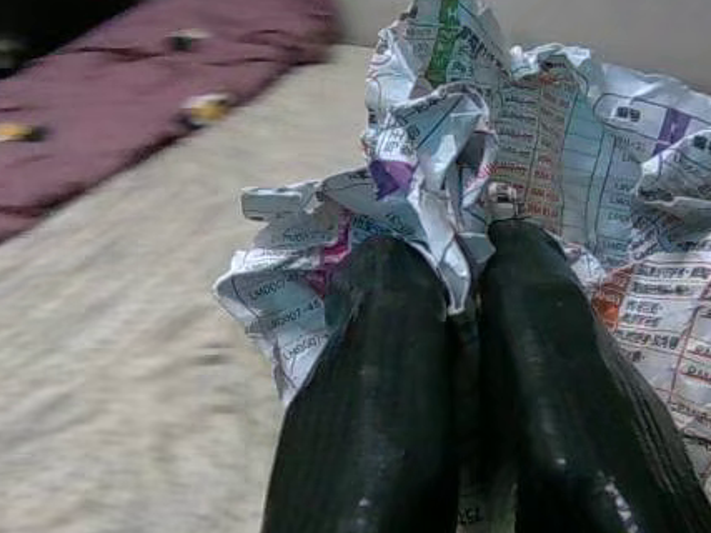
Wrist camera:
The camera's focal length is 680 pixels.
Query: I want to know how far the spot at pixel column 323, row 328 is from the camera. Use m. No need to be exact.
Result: 0.11
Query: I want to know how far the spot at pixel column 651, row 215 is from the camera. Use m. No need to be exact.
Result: 0.12
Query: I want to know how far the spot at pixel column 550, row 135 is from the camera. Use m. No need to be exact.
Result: 0.12
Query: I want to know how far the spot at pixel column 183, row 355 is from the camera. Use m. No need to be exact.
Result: 0.68
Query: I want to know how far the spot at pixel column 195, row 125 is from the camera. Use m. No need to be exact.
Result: 1.11
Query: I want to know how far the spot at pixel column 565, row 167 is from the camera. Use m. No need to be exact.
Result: 0.12
